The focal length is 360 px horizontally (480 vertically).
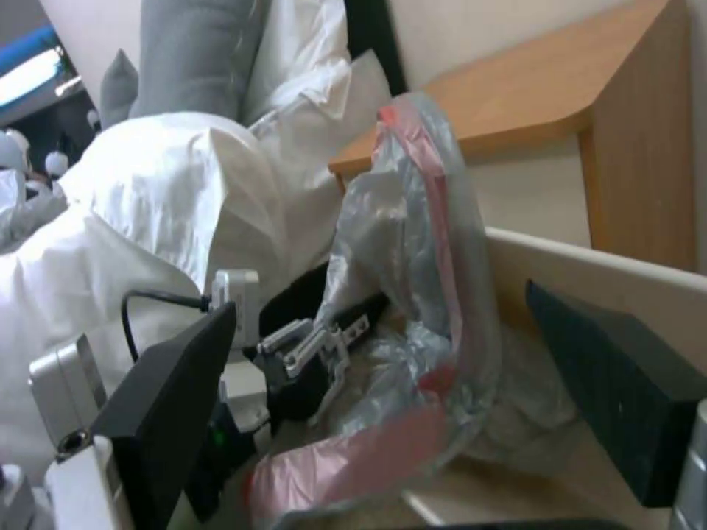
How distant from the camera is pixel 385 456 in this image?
22.4 centimetres

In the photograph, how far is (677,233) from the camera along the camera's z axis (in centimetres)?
52.3

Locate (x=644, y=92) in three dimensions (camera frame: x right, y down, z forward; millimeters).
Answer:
(320, -145, 387)

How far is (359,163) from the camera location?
0.529m

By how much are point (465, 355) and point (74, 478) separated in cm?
22.9

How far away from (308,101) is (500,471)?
0.566m

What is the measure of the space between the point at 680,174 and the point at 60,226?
857 millimetres

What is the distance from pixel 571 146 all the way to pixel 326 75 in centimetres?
48.9

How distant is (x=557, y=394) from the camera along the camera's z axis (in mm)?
286

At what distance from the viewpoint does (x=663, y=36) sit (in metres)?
0.416

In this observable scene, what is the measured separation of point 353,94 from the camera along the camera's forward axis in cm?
72.1

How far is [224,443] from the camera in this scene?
0.793 ft

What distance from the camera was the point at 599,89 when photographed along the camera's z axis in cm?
31.6

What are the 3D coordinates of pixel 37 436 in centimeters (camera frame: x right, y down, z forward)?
(-36.5, 14.5, 41.0)

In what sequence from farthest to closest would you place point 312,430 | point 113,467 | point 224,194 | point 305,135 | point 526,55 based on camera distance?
1. point 305,135
2. point 526,55
3. point 224,194
4. point 312,430
5. point 113,467

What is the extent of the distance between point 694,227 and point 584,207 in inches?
16.22

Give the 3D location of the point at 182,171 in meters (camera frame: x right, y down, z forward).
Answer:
(-0.200, -0.085, 0.418)

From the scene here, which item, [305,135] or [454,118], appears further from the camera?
[305,135]

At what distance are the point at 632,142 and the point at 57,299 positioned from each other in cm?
67.5

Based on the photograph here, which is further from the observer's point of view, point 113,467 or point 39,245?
point 39,245

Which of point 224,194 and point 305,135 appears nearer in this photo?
point 224,194

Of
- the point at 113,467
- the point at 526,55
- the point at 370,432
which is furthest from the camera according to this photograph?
the point at 526,55

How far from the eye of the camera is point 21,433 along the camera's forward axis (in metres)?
0.402
